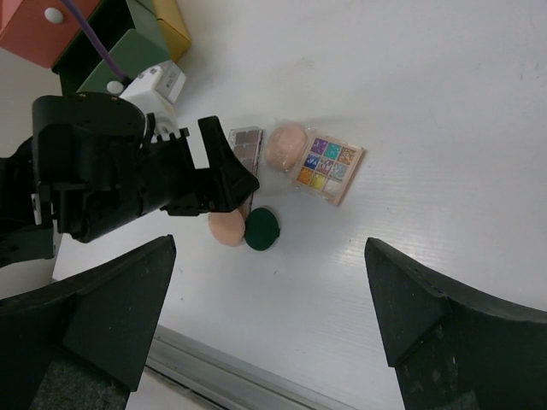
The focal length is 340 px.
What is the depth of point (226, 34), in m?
0.545
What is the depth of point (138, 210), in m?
0.296
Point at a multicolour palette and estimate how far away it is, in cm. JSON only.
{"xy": [326, 168], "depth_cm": 38.1}
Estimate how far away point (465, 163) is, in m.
0.308
